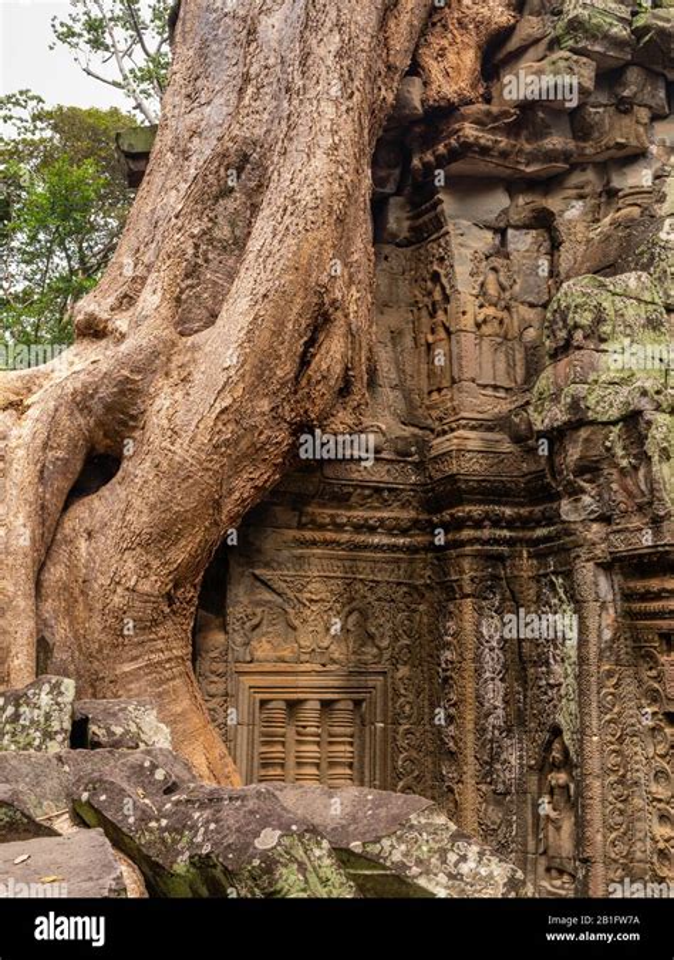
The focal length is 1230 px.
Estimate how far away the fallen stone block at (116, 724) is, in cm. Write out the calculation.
Opposite edges: (74, 724), (164, 724)
True size ~ 31.5 cm
Size in the image = 164 - 74 = 90 px
Depth = focal length * true size / size in the image = 1230 * 31.5 / 90 = 430.5 cm
